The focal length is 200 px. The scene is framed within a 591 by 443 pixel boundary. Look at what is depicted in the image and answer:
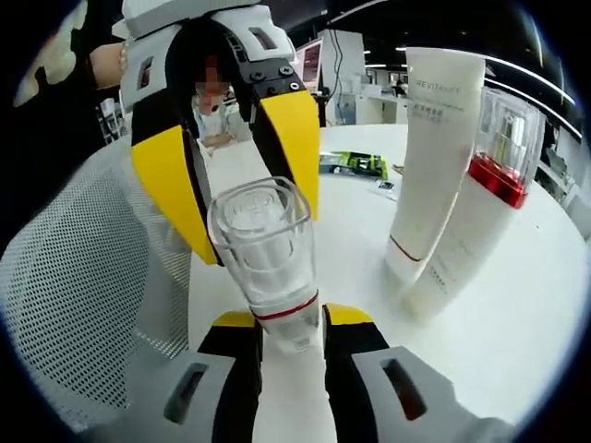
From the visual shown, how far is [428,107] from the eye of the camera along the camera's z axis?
0.08 meters

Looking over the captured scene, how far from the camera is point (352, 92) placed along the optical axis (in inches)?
127.01

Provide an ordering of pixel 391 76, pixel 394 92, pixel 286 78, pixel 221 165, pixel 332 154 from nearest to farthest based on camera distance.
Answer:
1. pixel 286 78
2. pixel 332 154
3. pixel 221 165
4. pixel 394 92
5. pixel 391 76

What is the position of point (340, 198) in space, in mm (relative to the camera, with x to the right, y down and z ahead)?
(68, -33, 273)

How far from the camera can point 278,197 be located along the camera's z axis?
6.2 cm

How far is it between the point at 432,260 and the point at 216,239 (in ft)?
0.42

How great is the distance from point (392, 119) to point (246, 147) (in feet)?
11.32

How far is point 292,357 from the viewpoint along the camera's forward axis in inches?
4.68

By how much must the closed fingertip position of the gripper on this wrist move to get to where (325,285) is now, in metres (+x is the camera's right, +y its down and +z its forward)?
(0.018, 0.002, 0.040)

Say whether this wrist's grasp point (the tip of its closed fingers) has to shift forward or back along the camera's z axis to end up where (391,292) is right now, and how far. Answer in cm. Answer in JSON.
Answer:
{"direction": "forward", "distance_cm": 2.3}

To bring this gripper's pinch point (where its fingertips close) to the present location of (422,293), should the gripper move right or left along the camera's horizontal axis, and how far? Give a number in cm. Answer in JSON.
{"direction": "right", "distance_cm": 8.7}

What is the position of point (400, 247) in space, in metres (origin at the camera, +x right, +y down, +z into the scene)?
(0.090, 0.022, 0.146)

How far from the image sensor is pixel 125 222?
18.4 cm

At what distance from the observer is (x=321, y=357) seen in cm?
11.6

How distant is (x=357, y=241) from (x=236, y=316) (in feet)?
0.51

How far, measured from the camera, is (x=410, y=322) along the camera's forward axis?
12.4cm

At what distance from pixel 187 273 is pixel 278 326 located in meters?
0.17

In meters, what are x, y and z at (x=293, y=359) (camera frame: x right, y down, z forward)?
(0.000, 0.101, 0.118)

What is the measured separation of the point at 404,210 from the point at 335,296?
0.299 ft

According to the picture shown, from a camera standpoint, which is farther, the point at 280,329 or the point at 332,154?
the point at 332,154

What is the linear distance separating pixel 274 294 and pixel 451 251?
0.10 metres

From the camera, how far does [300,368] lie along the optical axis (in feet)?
0.36

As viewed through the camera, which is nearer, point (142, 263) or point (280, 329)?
point (280, 329)

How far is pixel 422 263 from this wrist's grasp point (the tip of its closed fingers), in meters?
0.10

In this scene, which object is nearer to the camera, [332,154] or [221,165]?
[332,154]

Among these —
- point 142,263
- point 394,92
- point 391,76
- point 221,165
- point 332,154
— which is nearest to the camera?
point 142,263

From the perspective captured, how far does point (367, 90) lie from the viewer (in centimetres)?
281.6
